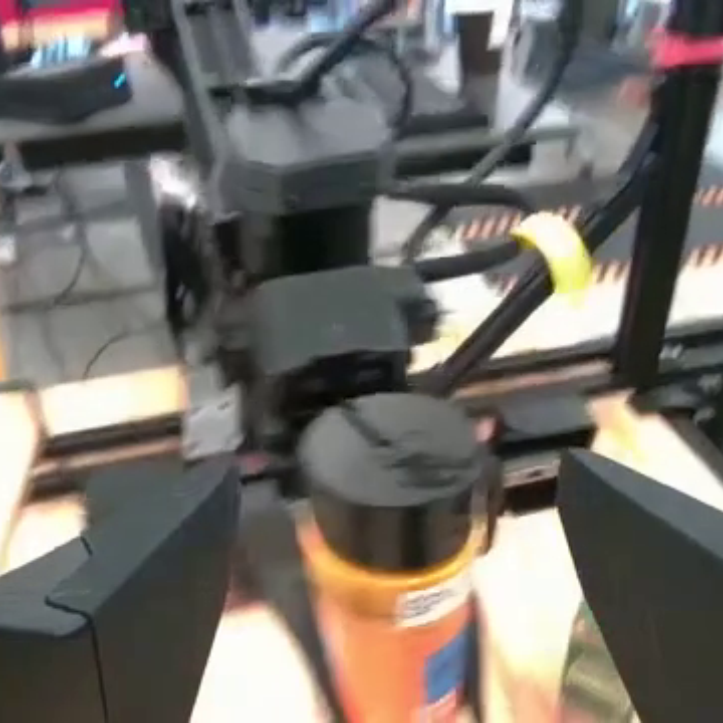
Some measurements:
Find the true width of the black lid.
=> 4.4 centimeters
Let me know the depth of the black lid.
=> 15.6 centimeters
